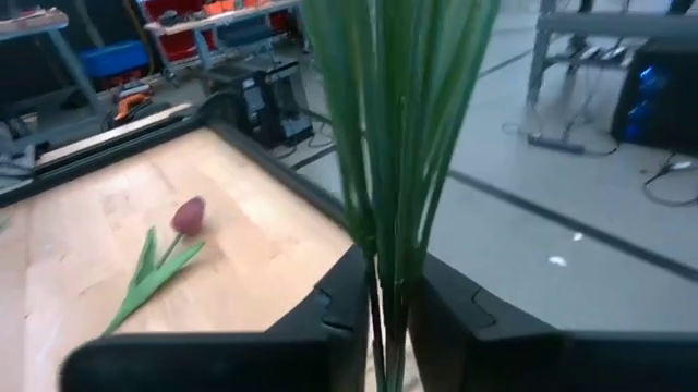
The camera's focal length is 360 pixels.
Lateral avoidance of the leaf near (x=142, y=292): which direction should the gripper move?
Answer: right
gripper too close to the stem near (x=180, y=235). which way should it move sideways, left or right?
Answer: right
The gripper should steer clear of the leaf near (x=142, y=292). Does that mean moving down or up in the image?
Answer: up
